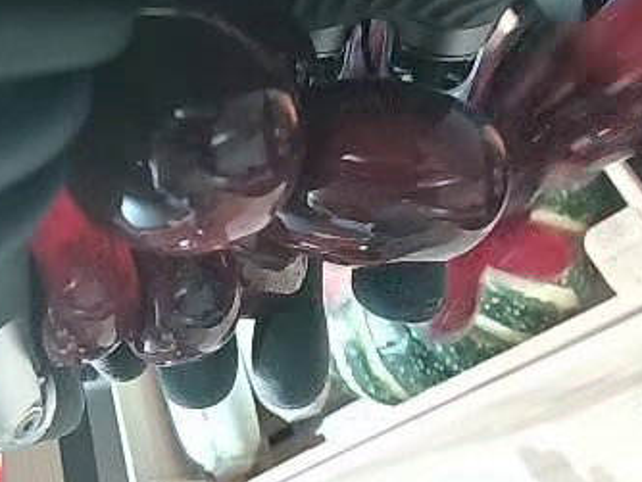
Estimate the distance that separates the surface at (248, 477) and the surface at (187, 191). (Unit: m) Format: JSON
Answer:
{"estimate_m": 0.411}
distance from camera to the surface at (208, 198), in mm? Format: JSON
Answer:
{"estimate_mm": 70}
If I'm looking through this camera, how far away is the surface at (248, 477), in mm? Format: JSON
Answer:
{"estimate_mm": 435}
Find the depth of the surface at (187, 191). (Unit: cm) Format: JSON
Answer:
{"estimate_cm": 6.9}
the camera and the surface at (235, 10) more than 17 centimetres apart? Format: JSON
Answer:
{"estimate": false}
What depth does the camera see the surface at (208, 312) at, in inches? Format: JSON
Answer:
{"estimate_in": 3.6}
